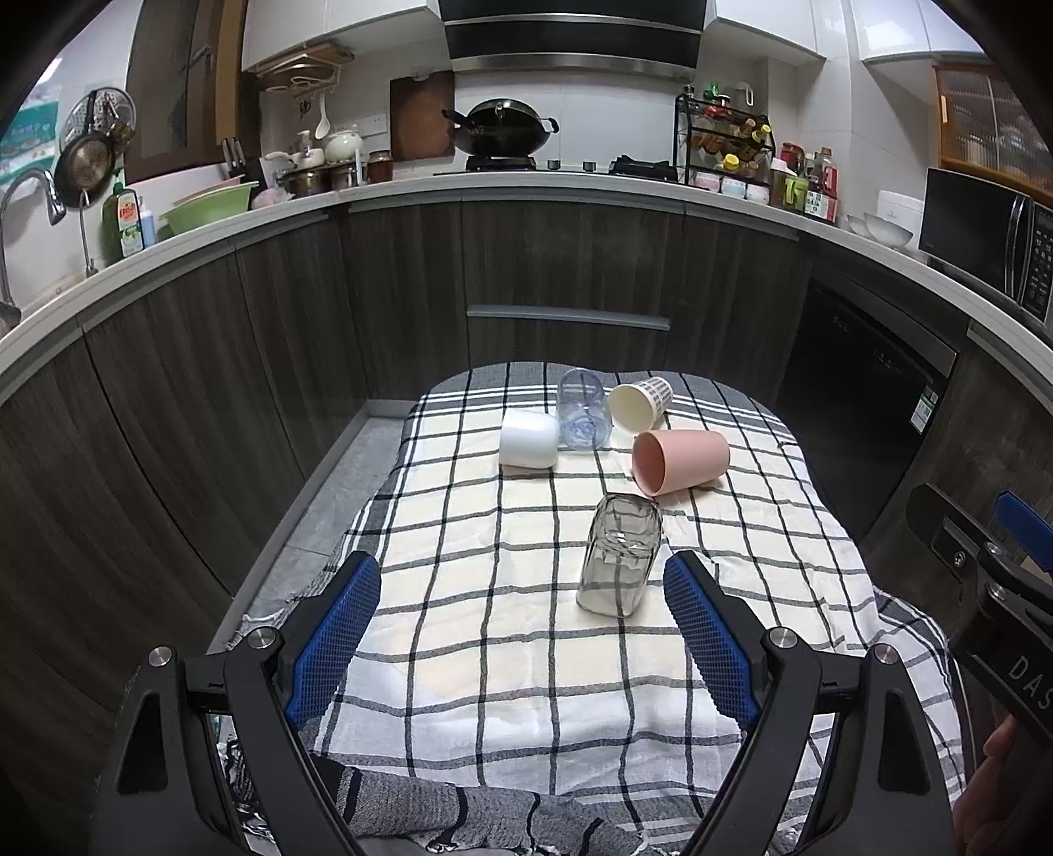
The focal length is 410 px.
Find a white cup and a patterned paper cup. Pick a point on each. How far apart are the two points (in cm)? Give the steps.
White cup: pixel (528, 437), depth ≈ 44.4 cm
Patterned paper cup: pixel (640, 403), depth ≈ 50.5 cm
Difference across the image ≈ 15.3 cm
Depth difference = 50.5 − 44.4 = 6.1 cm
Straight-line distance = √(difference across the image² + depth difference²) = √(15.3² + 6.1²) = 16.5 cm
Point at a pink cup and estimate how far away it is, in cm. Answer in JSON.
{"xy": [681, 461], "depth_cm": 41.0}
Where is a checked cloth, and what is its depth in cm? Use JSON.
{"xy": [499, 632], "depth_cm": 31.2}
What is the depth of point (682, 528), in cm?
40.4
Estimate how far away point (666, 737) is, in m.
0.243
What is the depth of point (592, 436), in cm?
49.5
